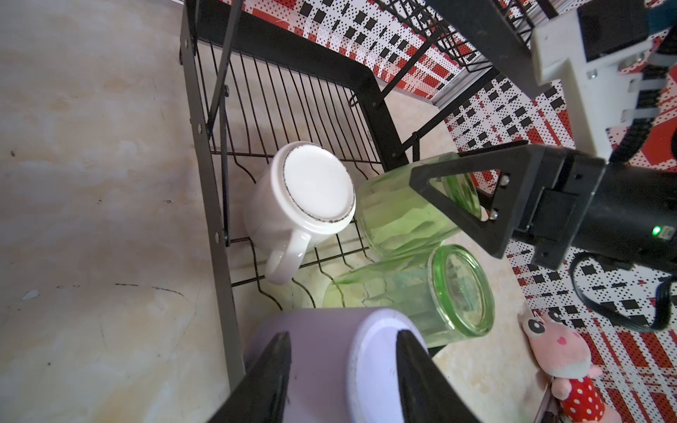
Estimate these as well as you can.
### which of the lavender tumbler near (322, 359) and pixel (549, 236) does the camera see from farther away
pixel (549, 236)

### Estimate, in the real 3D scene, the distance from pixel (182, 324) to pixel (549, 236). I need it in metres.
0.272 m

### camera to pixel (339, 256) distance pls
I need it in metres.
0.290 m

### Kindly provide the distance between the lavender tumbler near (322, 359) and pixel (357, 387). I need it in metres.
0.022 m

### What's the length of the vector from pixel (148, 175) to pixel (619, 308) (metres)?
0.883 m

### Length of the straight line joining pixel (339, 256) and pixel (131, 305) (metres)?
0.192 m

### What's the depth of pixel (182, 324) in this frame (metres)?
0.198 m

